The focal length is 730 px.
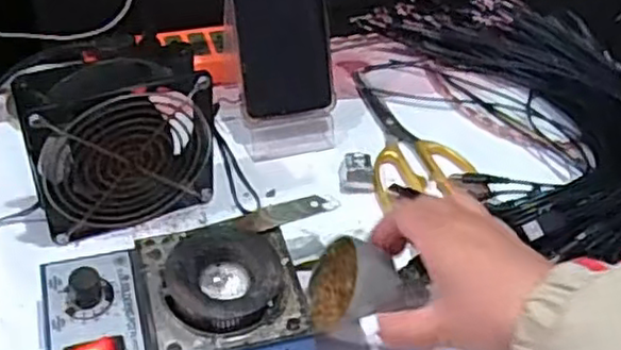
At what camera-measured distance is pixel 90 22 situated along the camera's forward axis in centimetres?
61.9

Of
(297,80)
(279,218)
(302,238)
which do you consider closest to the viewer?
(279,218)

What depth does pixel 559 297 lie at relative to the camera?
0.344 meters

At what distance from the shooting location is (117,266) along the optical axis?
0.445 metres

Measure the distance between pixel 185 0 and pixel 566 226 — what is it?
0.350m

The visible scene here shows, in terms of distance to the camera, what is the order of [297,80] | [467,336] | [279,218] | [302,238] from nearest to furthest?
[467,336] → [279,218] → [302,238] → [297,80]

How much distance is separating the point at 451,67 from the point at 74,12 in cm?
34.2

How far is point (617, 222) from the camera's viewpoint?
51.2 centimetres

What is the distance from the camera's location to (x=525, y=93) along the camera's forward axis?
66.1cm

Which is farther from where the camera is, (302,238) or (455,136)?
(455,136)

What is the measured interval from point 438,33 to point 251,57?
214mm

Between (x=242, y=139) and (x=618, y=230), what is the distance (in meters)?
0.293

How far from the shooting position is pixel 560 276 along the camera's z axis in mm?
353

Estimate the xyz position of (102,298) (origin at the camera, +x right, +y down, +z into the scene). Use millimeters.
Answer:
(-123, 73, 429)

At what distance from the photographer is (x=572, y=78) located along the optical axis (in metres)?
0.648

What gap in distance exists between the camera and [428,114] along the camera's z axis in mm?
643

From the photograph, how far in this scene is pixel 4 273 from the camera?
479 mm

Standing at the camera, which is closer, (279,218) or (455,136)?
(279,218)

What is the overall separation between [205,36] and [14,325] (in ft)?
1.004

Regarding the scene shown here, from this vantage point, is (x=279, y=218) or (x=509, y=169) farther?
(x=509, y=169)

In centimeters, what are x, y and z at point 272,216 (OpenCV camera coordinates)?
(-2.5, 2.7, 48.2)

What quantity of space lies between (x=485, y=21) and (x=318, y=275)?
0.354 m

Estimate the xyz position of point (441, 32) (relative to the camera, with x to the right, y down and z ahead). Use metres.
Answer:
(0.126, -0.137, 0.697)
